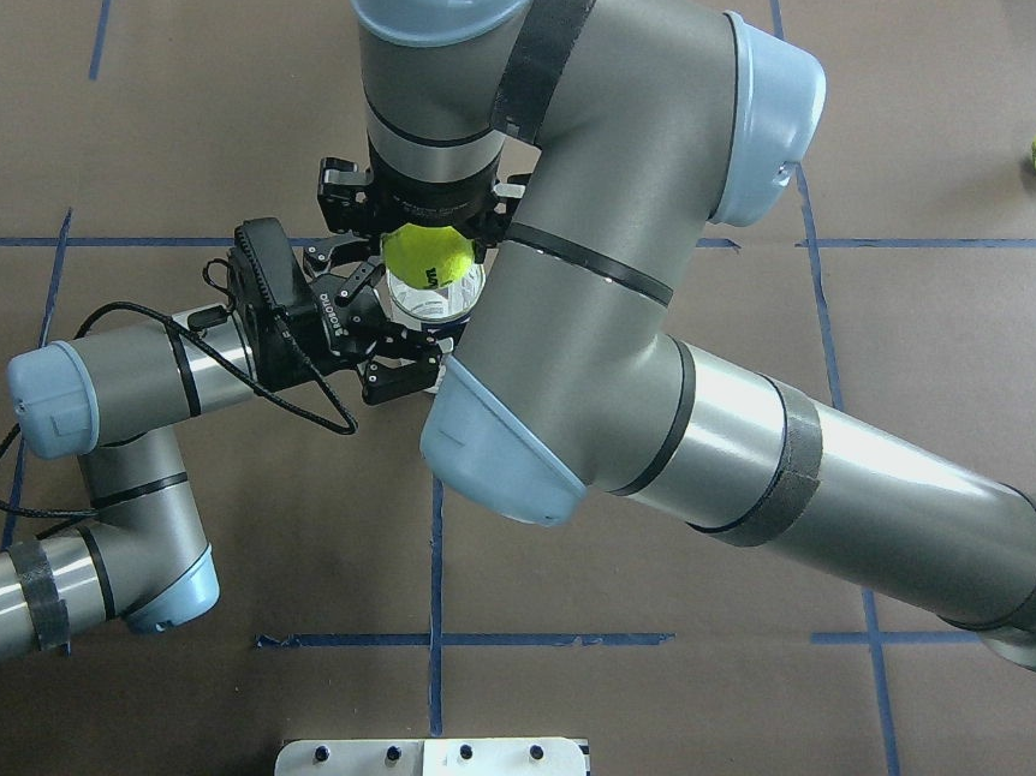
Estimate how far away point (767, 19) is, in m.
1.005
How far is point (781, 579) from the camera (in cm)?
78.0
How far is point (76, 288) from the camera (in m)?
0.871
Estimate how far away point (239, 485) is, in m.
0.802
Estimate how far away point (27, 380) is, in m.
0.539
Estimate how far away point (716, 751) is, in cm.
72.8
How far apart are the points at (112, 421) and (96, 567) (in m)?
0.130
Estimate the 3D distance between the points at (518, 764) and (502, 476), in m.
0.486
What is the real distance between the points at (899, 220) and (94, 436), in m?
0.820
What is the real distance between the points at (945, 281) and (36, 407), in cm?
86.7
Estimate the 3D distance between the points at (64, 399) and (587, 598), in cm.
47.8
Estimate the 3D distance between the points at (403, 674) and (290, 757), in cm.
11.4
